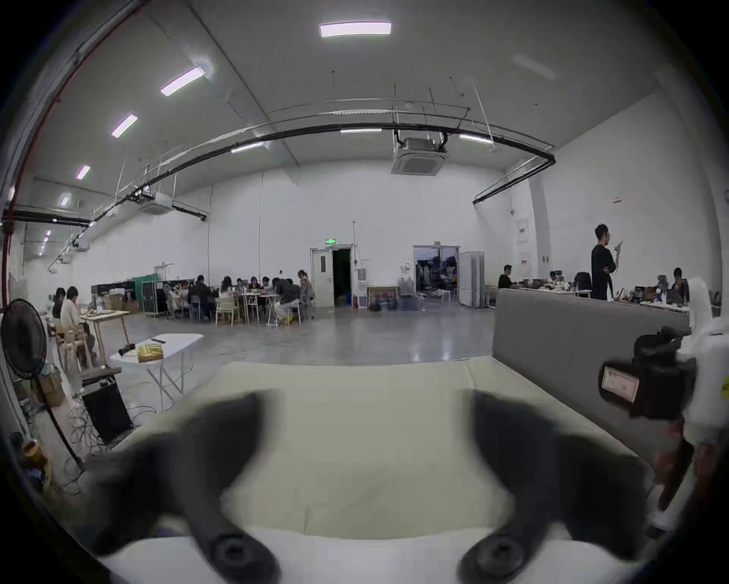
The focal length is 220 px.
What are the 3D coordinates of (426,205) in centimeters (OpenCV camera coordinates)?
(216.4, -300.8, 694.7)

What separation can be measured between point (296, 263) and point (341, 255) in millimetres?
1559

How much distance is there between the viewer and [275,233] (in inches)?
275.57

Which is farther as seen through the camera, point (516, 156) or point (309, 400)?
point (516, 156)

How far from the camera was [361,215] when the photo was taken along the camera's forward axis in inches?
275.02

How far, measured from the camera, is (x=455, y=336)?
3748 mm

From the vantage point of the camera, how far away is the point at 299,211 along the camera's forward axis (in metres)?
6.956

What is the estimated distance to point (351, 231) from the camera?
7026 mm

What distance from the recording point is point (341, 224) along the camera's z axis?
700.5 cm

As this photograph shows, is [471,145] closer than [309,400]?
No

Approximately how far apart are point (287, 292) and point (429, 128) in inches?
174.99

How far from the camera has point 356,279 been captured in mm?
7016

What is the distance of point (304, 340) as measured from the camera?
3.704 meters

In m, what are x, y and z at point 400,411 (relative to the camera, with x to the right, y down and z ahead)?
(0.163, 0.543, 0.882)

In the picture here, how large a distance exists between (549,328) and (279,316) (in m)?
4.865

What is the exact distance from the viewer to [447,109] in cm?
370.1

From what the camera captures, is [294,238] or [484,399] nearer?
[484,399]

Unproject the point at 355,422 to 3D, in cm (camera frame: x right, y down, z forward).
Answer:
(-4.1, 55.5, 81.6)

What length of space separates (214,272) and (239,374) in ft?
25.559

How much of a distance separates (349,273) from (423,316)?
3.003 meters

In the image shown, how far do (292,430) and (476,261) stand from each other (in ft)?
21.843
